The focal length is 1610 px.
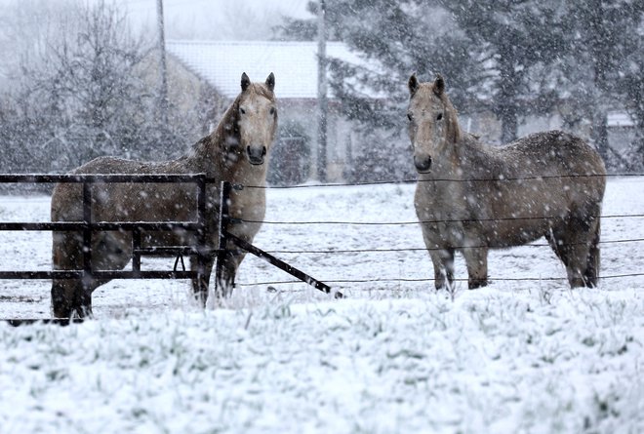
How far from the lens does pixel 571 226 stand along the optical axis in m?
16.8

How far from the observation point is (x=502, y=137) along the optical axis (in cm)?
5003

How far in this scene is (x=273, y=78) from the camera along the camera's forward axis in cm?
1564

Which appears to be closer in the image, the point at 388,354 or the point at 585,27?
the point at 388,354

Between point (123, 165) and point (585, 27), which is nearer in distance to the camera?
point (123, 165)

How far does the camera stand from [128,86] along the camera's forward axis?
43.7 m

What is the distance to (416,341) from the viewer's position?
9.62 m

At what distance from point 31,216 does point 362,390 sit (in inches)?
954

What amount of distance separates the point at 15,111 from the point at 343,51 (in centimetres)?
3014

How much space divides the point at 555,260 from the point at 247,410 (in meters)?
17.0

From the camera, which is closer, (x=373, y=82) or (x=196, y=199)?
(x=196, y=199)

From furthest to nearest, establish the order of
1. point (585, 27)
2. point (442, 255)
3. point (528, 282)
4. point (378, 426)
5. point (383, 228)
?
point (585, 27) → point (383, 228) → point (528, 282) → point (442, 255) → point (378, 426)

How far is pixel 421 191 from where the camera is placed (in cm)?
1456

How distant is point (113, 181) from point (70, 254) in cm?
195

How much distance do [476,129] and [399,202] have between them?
1112 inches

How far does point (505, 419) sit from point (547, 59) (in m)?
40.8

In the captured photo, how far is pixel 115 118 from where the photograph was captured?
142 ft

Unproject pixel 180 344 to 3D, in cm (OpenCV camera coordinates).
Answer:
(-84, 75, 946)

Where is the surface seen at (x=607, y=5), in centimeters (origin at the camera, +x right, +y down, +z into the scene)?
(838, -622, 4722)

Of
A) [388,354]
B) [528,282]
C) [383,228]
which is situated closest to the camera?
[388,354]

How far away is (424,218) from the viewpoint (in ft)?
47.4

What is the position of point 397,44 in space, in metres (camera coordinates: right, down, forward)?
(2.32, -5.29, 49.28)

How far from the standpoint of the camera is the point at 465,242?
46.9ft
